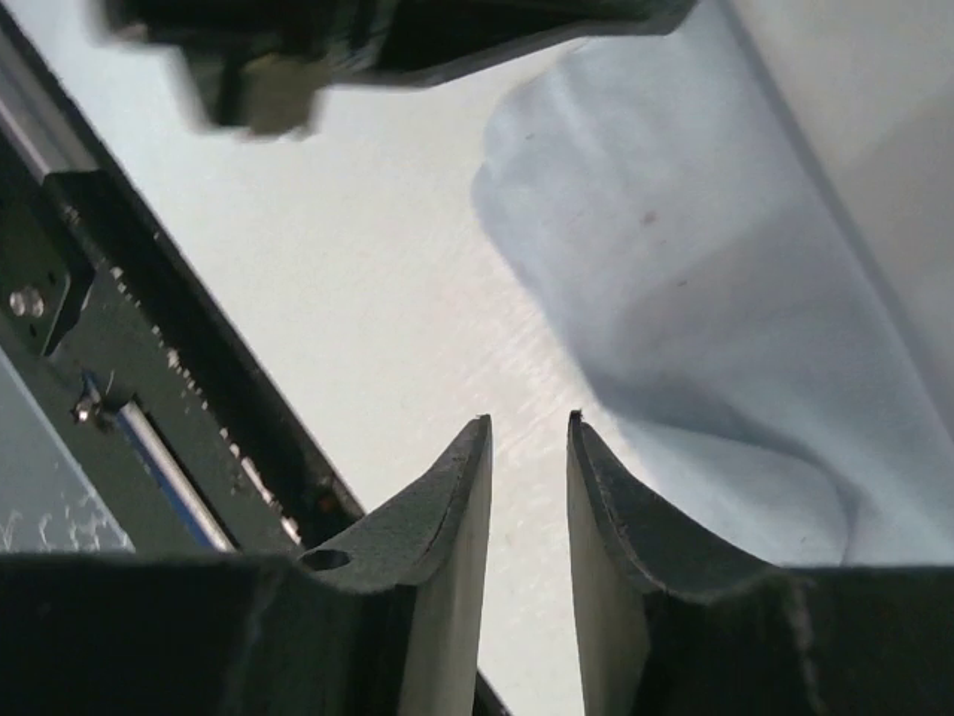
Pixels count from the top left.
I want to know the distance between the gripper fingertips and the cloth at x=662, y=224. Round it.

2 in

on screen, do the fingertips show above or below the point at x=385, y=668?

above

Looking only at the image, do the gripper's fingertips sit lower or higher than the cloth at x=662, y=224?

lower

